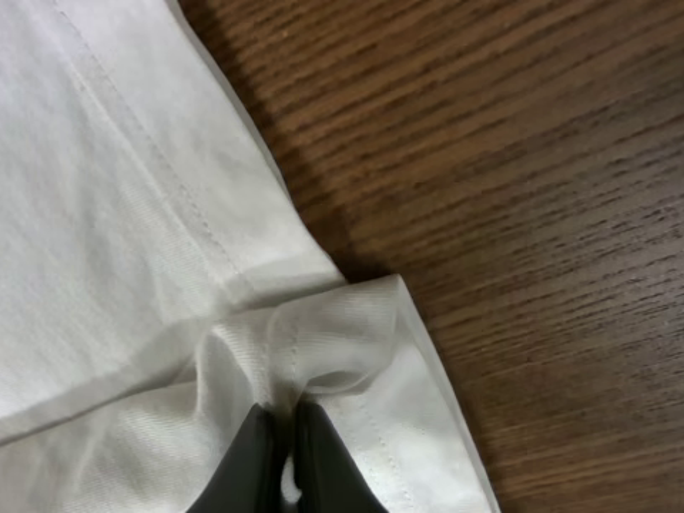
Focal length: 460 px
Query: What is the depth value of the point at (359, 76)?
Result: 8.9 centimetres
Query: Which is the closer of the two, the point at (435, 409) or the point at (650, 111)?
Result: the point at (650, 111)
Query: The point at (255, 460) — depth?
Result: 6.6 centimetres
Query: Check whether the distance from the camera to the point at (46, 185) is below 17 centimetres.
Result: yes
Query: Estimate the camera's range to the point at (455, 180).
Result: 9.6 centimetres
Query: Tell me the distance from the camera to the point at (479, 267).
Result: 10.1 centimetres
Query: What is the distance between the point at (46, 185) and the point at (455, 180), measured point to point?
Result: 8.9 centimetres
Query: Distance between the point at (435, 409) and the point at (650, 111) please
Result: 7.4 centimetres
